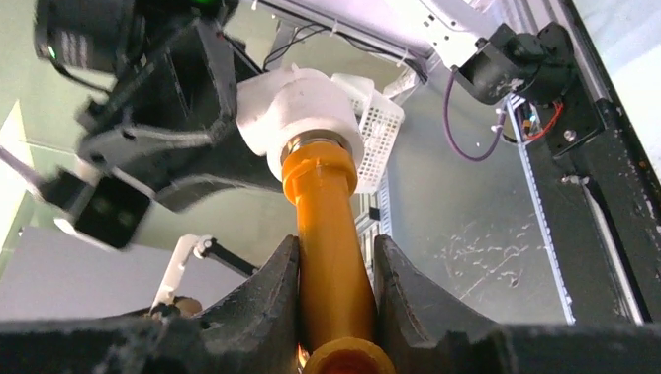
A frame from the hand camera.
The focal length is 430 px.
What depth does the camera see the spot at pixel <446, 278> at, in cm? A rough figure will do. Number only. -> 68
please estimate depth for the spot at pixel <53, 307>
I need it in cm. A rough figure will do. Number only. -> 168
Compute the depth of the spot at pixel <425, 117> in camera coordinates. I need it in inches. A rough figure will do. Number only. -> 34
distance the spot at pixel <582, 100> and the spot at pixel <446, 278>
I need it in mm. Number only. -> 328
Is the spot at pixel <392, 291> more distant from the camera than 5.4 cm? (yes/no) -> Yes
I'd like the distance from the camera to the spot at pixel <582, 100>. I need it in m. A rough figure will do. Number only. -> 0.51
